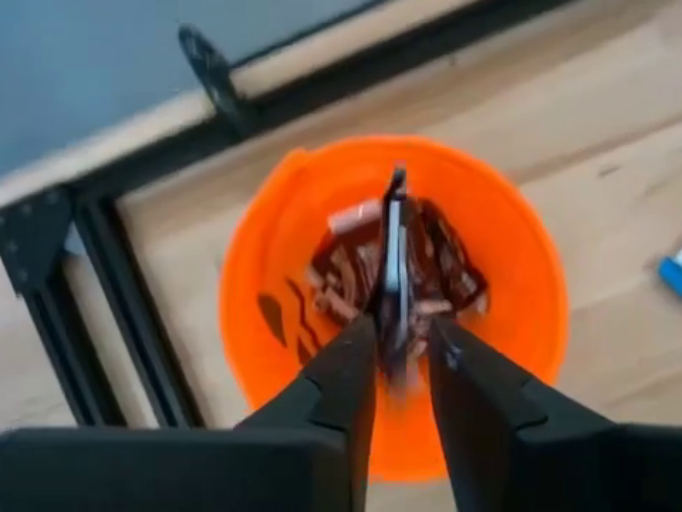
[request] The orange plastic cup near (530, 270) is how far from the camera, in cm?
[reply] I'd say 19.2 centimetres.
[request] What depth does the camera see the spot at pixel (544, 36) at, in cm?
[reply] The depth is 28.3 centimetres.
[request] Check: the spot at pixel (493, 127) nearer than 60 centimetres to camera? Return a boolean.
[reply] True
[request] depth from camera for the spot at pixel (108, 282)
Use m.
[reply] The depth is 0.308 metres.
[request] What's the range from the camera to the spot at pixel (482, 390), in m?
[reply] Estimated at 0.068 metres.
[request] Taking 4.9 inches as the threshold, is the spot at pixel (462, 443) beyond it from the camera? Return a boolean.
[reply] False
